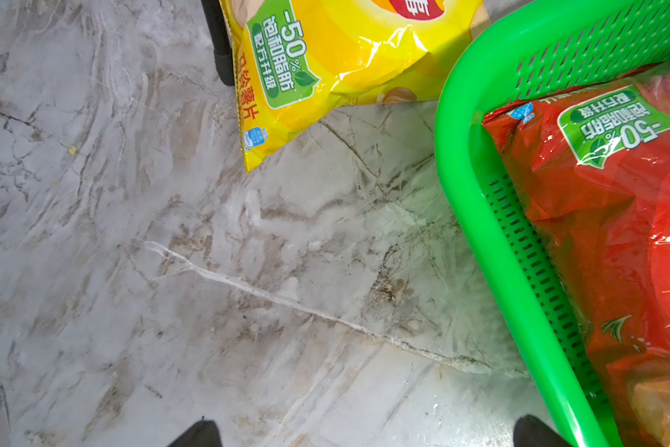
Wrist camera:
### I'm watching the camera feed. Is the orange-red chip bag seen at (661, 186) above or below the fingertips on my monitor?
above

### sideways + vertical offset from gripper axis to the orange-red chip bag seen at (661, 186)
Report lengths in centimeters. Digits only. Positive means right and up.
14.7, 5.1

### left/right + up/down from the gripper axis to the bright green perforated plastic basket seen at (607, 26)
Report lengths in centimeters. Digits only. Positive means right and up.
13.1, 12.0

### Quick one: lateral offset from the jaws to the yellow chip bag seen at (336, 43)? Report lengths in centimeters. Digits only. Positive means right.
-1.7

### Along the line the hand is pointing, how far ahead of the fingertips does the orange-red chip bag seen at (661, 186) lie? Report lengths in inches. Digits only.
3.5

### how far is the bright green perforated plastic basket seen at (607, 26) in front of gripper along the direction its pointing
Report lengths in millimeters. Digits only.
139

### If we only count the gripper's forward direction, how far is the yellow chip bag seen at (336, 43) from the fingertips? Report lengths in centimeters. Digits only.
15.3

